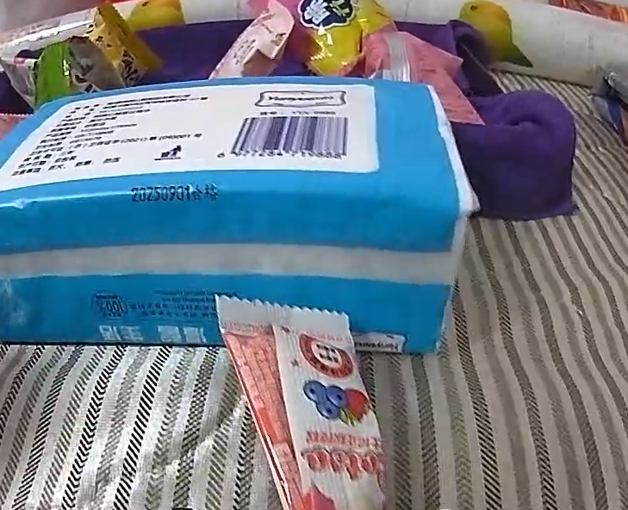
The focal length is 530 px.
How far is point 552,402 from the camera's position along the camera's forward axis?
0.145 metres

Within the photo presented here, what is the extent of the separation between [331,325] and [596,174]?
213 mm

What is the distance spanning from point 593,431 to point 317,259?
0.313ft

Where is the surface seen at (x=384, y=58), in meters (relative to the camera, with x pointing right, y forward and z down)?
(0.031, 0.226, -0.089)

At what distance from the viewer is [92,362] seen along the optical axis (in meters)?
0.160

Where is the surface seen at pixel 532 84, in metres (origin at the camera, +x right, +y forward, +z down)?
(0.170, 0.386, -0.144)

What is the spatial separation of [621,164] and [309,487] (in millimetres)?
286

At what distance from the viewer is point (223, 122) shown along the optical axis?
0.508 feet

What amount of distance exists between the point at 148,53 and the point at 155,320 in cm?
26.7

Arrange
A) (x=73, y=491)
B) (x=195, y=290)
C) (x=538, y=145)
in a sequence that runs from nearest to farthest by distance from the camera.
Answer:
(x=73, y=491), (x=195, y=290), (x=538, y=145)

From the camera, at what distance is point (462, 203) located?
12.7cm

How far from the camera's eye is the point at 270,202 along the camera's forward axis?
12.9 centimetres

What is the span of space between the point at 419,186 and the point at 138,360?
10.0 centimetres

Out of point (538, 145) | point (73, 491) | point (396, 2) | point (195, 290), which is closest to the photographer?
point (73, 491)

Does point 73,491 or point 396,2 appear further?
point 396,2

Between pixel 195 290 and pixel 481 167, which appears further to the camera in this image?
pixel 481 167

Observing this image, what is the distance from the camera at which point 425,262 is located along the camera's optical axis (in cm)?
13.5

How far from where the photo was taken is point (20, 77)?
0.266 meters

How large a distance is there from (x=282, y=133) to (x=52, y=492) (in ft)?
0.386

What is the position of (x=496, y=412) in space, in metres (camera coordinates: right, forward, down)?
(0.053, 0.142, 0.043)

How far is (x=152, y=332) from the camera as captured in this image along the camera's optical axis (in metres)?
0.157

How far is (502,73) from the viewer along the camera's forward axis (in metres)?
0.404

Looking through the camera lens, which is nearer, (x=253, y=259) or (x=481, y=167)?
(x=253, y=259)
